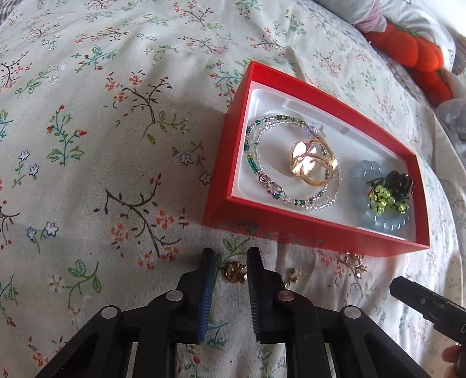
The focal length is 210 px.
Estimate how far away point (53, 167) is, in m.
0.100
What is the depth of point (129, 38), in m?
0.153
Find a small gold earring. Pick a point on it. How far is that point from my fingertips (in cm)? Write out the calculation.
Where the fingertips would meet: at (233, 251), depth ≈ 13.1 cm
Small gold earring: at (234, 272), depth ≈ 12.7 cm
Ahead = object depth - fingertip depth = 12.7 - 13.1 = -0.4 cm
Right of the fingertips ≈ 0.1 cm
Down from the fingertips ≈ 1.3 cm
Distance = √(ahead² + right² + down²) = √((-0.4)² + 0.1² + 1.3²) = 1.4 cm
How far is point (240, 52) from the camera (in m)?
0.209
